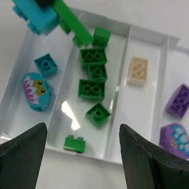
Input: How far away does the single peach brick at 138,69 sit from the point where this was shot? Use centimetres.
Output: 35.8 centimetres
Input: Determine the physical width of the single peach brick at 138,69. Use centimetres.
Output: 3.5 centimetres
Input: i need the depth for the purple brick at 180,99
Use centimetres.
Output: 35.8 centimetres
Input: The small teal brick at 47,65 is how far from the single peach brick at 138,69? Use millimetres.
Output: 173 millimetres
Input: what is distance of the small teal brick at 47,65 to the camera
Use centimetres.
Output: 34.8 centimetres
